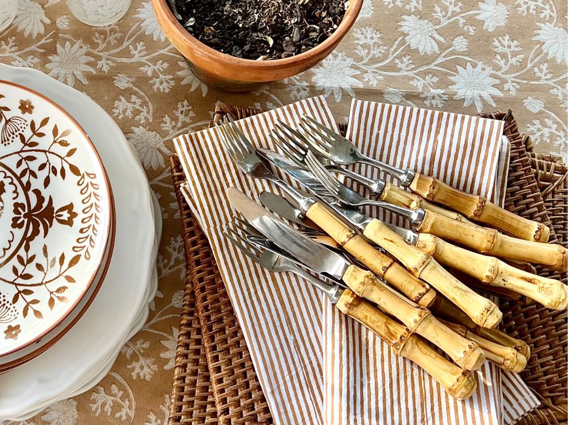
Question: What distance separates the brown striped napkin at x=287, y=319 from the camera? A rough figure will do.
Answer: It's about 70 cm away.

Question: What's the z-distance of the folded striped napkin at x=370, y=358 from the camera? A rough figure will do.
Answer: Roughly 66 cm from the viewpoint.

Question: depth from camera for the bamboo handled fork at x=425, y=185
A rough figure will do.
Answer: 68 cm.

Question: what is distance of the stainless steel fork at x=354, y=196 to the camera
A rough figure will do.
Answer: The camera is 69 cm from the stainless steel fork at x=354, y=196.

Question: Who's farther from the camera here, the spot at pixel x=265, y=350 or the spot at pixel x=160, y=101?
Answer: I think the spot at pixel x=160, y=101.

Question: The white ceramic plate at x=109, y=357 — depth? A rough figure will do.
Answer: It's 73 cm away.

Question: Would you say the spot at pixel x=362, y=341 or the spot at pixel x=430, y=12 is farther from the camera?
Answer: The spot at pixel x=430, y=12, by depth.

